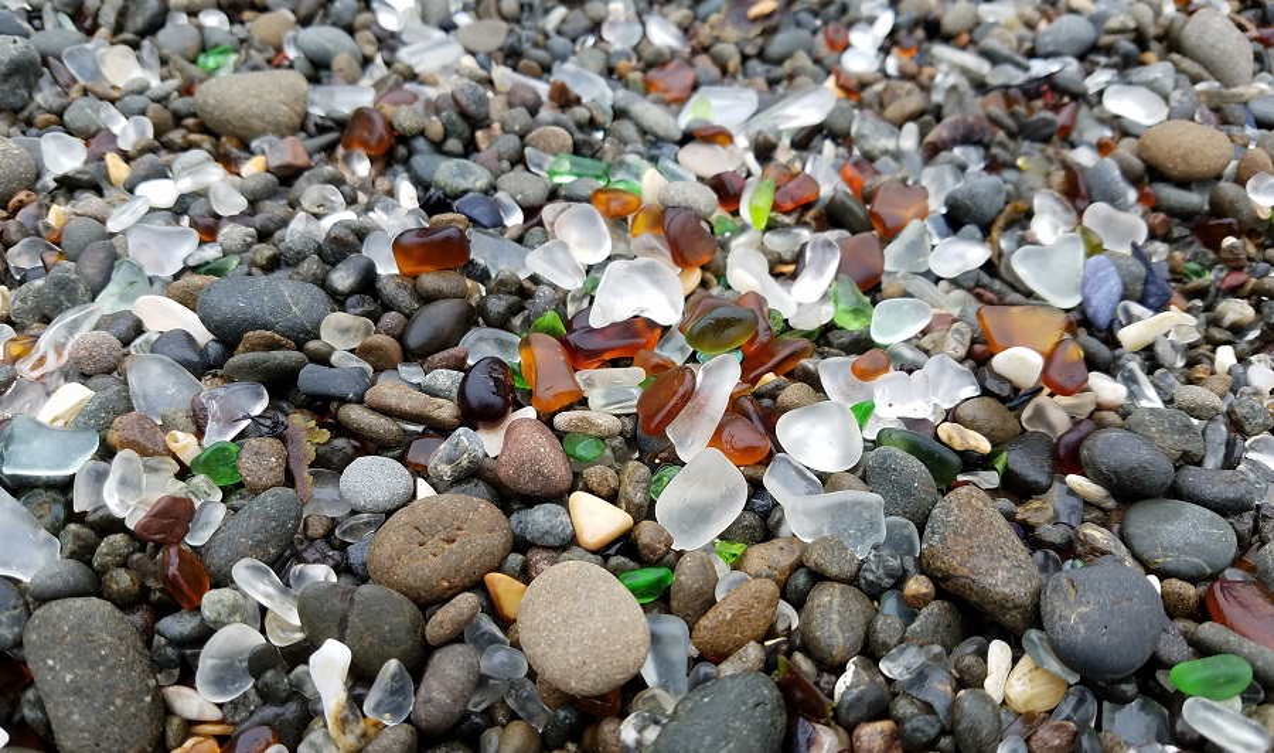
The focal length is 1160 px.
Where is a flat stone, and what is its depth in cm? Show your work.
Location: (980, 558)
Edges: (939, 503), (1029, 626)
Span in the image = √((1029 − 939)² + (626 − 503)²) = 152 px
Actual span ≈ 2.4 cm
Distance from the camera = focal length × actual span / span in the image = 1160 × 2.4 / 152 = 18.3 cm
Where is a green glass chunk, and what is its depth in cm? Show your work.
Location: (925, 453)
Edges: (881, 429), (959, 473)
Span in the image = √((959 − 881)² + (473 − 429)²) = 90 px
Actual span ≈ 1.5 cm
Distance from the camera = focal length × actual span / span in the image = 1160 × 1.5 / 90 = 19.3 cm
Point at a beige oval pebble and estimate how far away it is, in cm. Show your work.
Location: (583, 630)
Edges: (535, 579), (629, 678)
Span in the image = √((629 − 535)² + (678 − 579)²) = 137 px
Actual span ≈ 2.0 cm
Distance from the camera = focal length × actual span / span in the image = 1160 × 2.0 / 137 = 16.9 cm
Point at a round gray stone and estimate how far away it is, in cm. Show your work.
Location: (1102, 619)
Edges: (1042, 592), (1157, 643)
Span in the image = √((1157 − 1042)² + (643 − 592)²) = 126 px
Actual span ≈ 1.9 cm
Distance from the camera = focal length × actual span / span in the image = 1160 × 1.9 / 126 = 17.5 cm
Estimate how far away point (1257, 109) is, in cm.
27.8
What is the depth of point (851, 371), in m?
0.214
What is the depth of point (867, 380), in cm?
21.2
